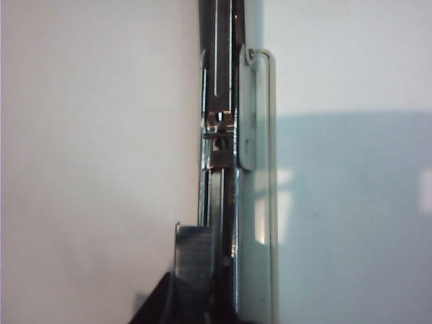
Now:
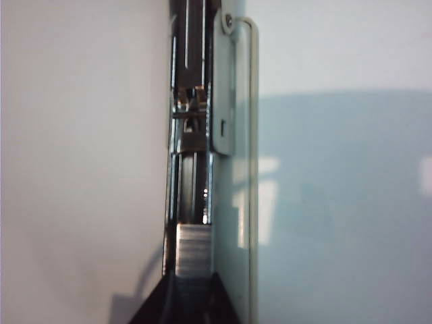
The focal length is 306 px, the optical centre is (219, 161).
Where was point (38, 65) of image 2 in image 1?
[76, 84]
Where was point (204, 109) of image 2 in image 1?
[231, 131]
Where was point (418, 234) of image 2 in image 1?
[419, 241]
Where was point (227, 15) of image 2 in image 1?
[250, 50]
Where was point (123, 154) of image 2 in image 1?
[152, 166]
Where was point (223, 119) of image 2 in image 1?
[246, 139]
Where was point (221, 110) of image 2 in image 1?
[245, 131]
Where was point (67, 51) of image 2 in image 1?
[104, 73]
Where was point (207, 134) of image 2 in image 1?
[234, 152]
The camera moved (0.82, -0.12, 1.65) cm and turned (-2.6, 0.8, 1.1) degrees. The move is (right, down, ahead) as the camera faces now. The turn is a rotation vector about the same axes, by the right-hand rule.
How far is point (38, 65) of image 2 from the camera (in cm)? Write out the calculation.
In image 1: (76, 84)
Lens distortion: small
Without the rotation = (76, 84) rotated by (2.6, -0.8, -1.1) degrees = (67, 71)
Disparity in x = 67 - 38 = 29 px
Pixels from centre = 67 - 219 = -152 px
Depth = (focal length * move right - pixels from centre * move ahead) / disparity = (306 * 0.82 - (-152) * 1.65) / 29 = (250.92 - (-250.8)) / 29 = 501.72 / 29 = 17.3 cm
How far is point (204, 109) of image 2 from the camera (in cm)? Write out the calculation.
In image 1: (231, 131)
Lens distortion: small
Without the rotation = (231, 131) rotated by (2.6, -0.8, -1.1) degrees = (226, 117)
Disparity in x = 226 - 204 = 22 px
Pixels from centre = 226 - 219 = 7 px
Depth = (focal length * move right - pixels from centre * move ahead) / disparity = (306 * 0.82 - 7 * 1.65) / 22 = (250.92 - 11.55) / 22 = 239.37 / 22 = 10.9 cm
